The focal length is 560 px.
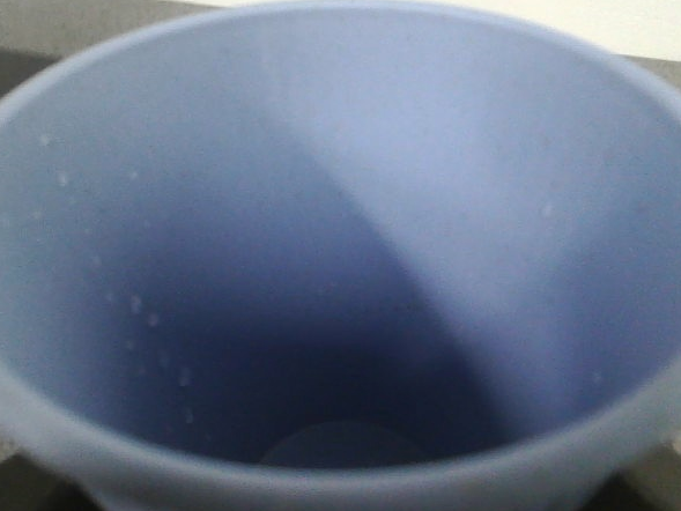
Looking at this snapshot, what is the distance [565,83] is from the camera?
3.37 inches

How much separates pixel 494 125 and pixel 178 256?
0.059 metres

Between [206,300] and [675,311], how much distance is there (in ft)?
0.253

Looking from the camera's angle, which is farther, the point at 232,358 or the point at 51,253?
the point at 232,358

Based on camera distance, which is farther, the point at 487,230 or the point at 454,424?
the point at 454,424

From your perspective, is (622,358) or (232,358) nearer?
(622,358)

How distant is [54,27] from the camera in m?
0.359

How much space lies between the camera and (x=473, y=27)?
90 millimetres

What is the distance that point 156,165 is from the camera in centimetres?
9.3

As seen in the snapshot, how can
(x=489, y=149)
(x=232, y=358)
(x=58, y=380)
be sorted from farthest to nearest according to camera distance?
1. (x=232, y=358)
2. (x=489, y=149)
3. (x=58, y=380)

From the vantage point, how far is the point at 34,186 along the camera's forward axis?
0.076 metres

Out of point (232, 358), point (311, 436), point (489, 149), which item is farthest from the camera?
point (311, 436)

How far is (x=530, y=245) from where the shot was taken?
97 mm

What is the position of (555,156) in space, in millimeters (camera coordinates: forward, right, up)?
(89, 34, 16)

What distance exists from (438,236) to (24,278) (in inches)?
2.73

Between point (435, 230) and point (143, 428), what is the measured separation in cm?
6.3

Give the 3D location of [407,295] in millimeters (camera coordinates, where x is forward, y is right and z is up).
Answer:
(119, 14, -8)

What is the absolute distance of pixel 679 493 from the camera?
6.2 centimetres

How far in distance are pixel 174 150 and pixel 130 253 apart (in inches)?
0.72

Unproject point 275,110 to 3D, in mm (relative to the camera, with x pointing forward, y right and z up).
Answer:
(99, -11, 26)

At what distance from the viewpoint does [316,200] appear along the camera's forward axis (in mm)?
110

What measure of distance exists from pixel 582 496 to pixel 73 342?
0.220ft

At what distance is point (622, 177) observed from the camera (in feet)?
0.263
